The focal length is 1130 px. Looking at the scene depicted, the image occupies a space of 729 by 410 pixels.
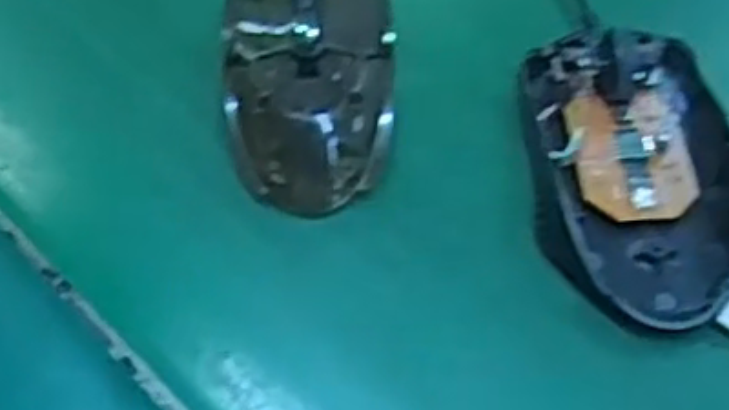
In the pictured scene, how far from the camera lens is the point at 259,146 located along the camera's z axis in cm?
37.9

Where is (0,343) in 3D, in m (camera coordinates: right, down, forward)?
(-0.116, 0.044, 0.355)

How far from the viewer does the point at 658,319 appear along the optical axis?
0.350 m

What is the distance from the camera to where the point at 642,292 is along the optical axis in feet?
1.177

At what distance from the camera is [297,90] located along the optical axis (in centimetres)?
37.4

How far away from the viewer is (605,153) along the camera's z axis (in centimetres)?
38.0

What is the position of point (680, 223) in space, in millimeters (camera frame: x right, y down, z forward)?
(101, 6, 372)

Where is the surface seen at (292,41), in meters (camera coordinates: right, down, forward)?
(-0.025, -0.056, 0.386)

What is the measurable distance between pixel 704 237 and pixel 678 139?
35 mm

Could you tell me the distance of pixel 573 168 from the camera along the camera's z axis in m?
0.379

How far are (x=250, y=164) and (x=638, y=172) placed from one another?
0.128 meters

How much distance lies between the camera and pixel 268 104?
1.226ft

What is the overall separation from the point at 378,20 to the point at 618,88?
8.5 cm

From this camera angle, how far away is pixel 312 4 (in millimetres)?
395

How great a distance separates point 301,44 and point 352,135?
36 millimetres

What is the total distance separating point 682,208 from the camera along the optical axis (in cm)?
37.1
